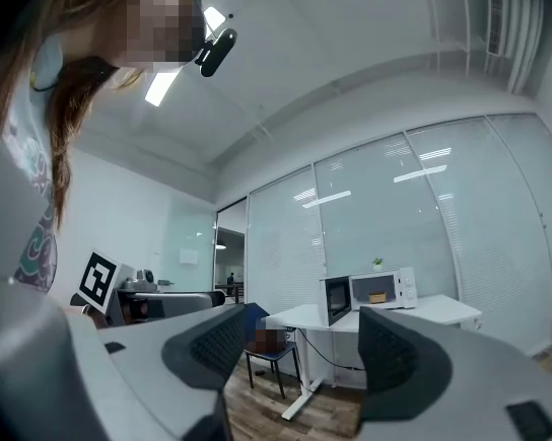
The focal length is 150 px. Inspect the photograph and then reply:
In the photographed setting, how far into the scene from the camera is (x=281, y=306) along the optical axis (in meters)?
1.50

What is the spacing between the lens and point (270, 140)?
2.38 m

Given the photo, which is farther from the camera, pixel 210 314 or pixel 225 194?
pixel 225 194

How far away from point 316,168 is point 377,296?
4.829 feet

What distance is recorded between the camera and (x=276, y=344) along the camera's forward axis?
42.86 inches

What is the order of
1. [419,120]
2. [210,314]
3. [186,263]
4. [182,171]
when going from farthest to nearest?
[182,171] > [186,263] > [419,120] > [210,314]

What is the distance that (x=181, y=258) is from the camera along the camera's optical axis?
85.10 inches

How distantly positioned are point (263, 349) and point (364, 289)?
100.2 centimetres

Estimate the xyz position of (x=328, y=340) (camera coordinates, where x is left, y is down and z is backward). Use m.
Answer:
(-0.424, 1.028, -1.044)

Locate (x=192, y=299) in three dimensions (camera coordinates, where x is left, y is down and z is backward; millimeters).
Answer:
(100, 90, -158)

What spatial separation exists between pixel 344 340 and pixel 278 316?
697mm

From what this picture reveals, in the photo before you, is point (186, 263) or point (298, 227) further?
point (186, 263)

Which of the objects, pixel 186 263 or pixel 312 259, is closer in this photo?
pixel 312 259

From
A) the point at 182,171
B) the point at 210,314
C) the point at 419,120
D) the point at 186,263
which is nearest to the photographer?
the point at 210,314

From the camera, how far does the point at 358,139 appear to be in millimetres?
1466

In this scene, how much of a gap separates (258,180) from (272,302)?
1695 mm

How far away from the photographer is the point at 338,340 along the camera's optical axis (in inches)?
41.55

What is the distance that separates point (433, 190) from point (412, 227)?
0.39m

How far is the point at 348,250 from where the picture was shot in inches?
48.78

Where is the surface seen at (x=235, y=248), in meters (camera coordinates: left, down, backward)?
(0.665, 0.461, -2.490)

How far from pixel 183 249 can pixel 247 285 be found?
3.900 ft

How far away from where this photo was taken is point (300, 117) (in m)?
2.18

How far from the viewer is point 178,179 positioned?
8.313ft
